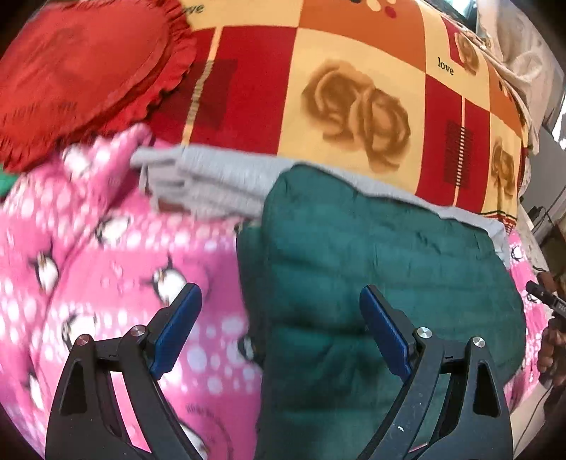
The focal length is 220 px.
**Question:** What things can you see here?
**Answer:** There is a dark green garment, a folded grey fabric item, a pink penguin-print fabric, a rose-patterned fabric and a red frilled cushion.

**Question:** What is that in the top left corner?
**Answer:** It is a red cushion with a ruffled edge.

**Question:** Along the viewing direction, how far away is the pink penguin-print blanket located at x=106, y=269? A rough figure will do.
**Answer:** 18 cm

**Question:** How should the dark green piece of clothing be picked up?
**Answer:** Gently pinch a fold and lift slowly.

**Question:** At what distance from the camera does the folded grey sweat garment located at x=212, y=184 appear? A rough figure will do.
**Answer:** 23 cm

